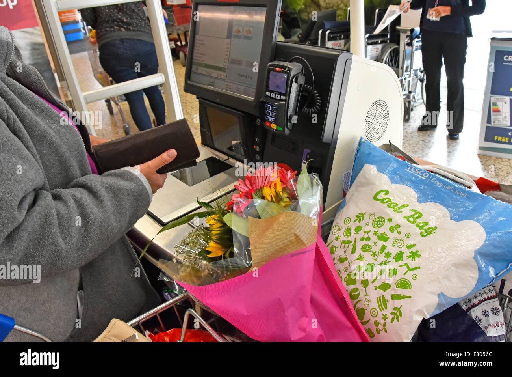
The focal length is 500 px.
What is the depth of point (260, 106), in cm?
104.2
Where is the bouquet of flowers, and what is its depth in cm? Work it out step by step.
Position in the image: (248, 227)
Edges: (167, 273), (320, 185)
Size in pixels = √((320 - 167)² + (273 - 185)²) = 177 px
Real size ≈ 28.3 cm
Depth = focal length · real size / size in pixels = 500 · 28.3 / 177 = 79.9 cm
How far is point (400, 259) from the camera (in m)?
0.783
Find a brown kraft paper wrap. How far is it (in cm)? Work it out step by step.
Position in the image: (279, 236)
Edges: (251, 246), (315, 221)
Size in pixels = √((315 - 251)² + (246 - 221)²) = 69 px
Real size ≈ 10.3 cm
Depth = focal length · real size / size in pixels = 500 · 10.3 / 69 = 74.6 cm
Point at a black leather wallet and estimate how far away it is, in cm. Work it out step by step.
Position in the image: (149, 148)
Edges: (92, 157), (195, 141)
Size in pixels = √((195 - 92)² + (157 - 141)²) = 104 px
Real size ≈ 20.3 cm
Depth = focal length · real size / size in pixels = 500 · 20.3 / 104 = 97.6 cm
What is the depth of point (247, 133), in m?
1.170
